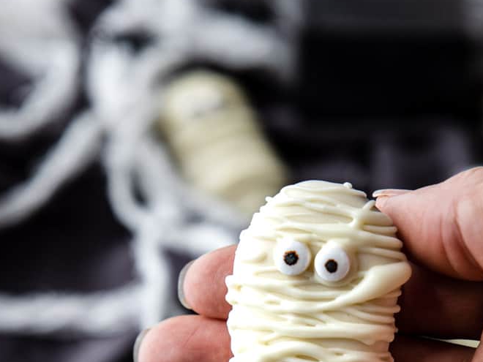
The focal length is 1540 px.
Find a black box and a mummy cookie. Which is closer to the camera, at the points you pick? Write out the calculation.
Black box: pixel (384, 42), depth ≈ 48.7 cm
Mummy cookie: pixel (314, 346), depth ≈ 33.9 cm
Depths: 33.9 < 48.7
Closer: mummy cookie
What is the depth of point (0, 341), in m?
0.45
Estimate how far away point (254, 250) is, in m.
0.34
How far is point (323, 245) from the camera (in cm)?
33.7
